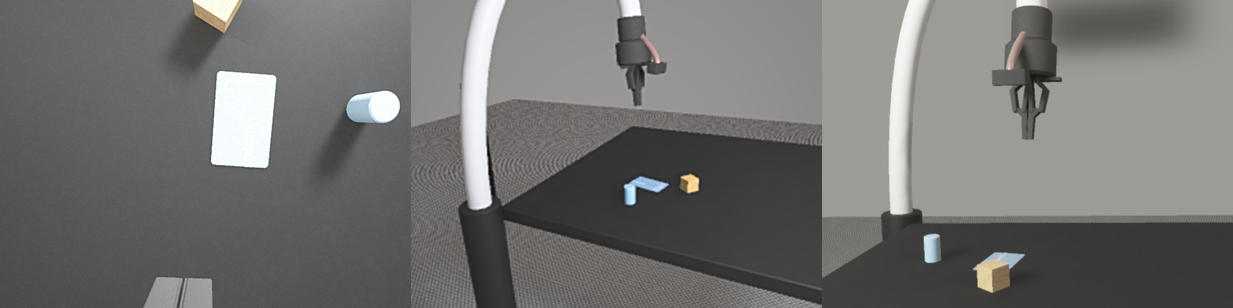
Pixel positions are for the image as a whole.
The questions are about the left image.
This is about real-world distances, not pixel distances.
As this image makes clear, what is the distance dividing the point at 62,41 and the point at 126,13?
6.3 cm

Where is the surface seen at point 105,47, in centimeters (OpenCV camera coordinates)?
(-9.0, -9.6, 26.1)

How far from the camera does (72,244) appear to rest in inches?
11.22

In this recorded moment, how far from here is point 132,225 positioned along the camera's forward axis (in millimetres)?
281

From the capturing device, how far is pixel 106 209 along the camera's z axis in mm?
280

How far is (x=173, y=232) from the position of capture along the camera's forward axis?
281mm

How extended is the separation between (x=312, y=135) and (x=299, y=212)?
0.076 meters

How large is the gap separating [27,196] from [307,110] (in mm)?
277

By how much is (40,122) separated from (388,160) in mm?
331

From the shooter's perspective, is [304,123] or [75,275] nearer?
[304,123]

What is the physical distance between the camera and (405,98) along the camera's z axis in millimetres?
260

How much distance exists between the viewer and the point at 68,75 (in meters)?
0.265

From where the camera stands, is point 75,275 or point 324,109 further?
point 75,275

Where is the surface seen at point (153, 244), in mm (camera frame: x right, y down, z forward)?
(-51, 89, 283)

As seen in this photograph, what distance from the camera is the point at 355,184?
27.1 cm

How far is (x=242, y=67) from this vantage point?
10.24 inches
